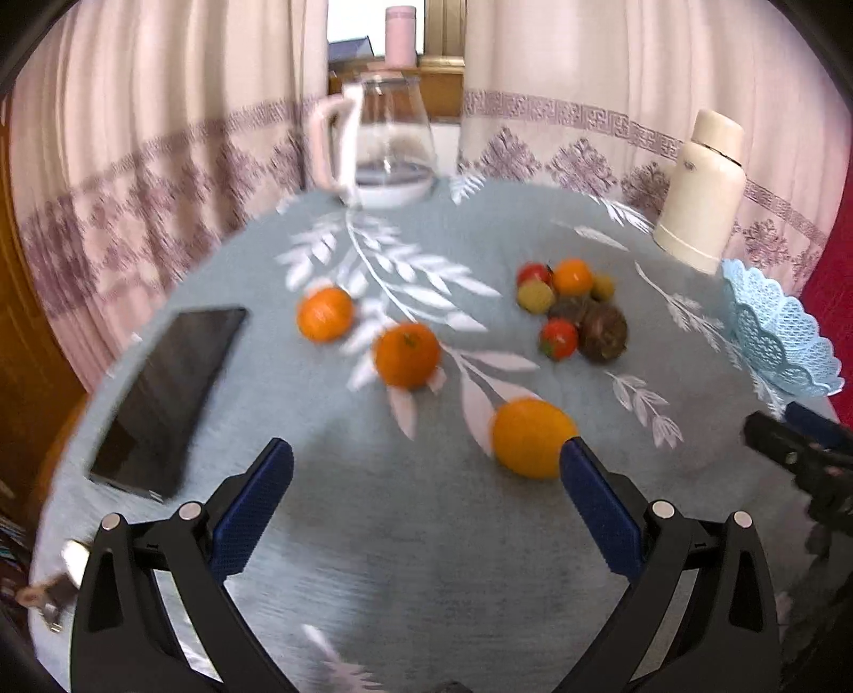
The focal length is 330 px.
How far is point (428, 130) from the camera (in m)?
0.400
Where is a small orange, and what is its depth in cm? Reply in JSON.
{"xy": [407, 352], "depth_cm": 17.4}
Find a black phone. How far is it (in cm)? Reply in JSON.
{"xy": [176, 367], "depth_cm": 17.9}
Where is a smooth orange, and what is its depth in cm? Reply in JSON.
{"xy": [573, 277], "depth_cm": 24.0}
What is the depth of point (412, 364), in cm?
17.5
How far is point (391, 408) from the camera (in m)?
0.179
